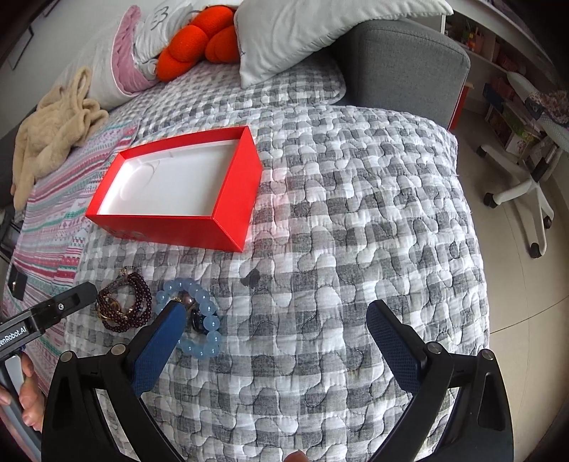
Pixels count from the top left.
Need the farther of the surface at column 179, row 95 and the surface at column 332, row 339 from the camera.

surface at column 179, row 95

Compare the surface at column 450, row 296 with the surface at column 397, row 393: which one is closer to the camera?

surface at column 397, row 393

how far apart the surface at column 332, row 339 and the surface at column 222, row 88
(in centimetres) Digits only.

47.1

what's the real distance the surface at column 388, row 351 to the surface at column 450, row 296
(in centimetres) Digits only.

11.0

